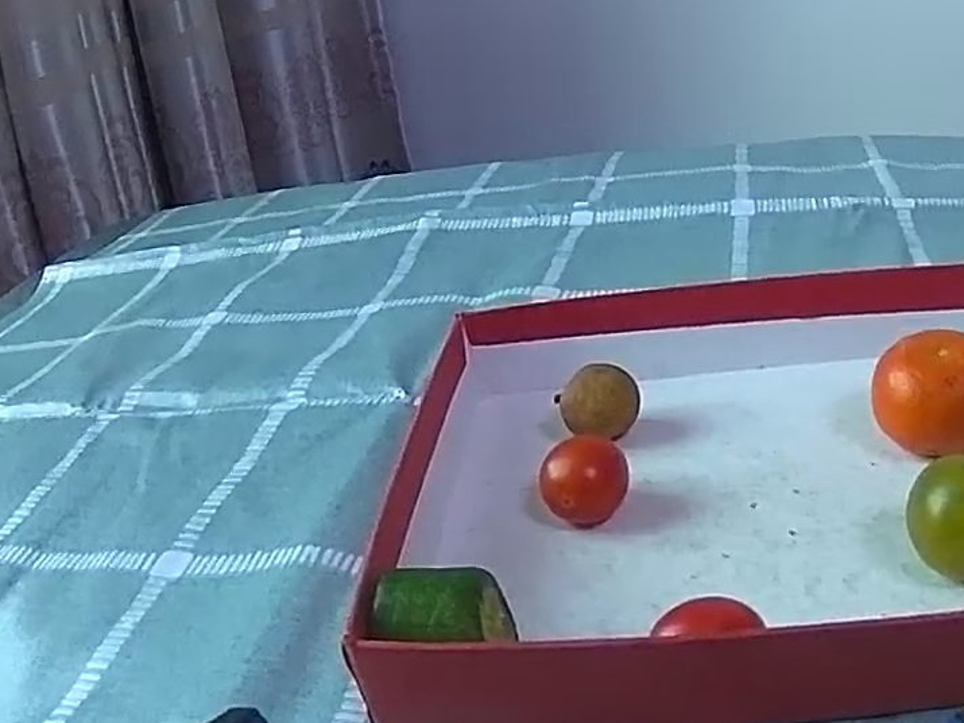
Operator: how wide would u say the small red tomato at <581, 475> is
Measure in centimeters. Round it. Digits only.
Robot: 3
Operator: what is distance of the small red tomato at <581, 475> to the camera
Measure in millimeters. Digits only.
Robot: 290
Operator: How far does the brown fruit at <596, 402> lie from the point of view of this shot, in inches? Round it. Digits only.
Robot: 13
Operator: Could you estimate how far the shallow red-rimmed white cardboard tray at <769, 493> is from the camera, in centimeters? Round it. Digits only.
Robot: 30
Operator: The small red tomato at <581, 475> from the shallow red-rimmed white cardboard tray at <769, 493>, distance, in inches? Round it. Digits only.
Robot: 2
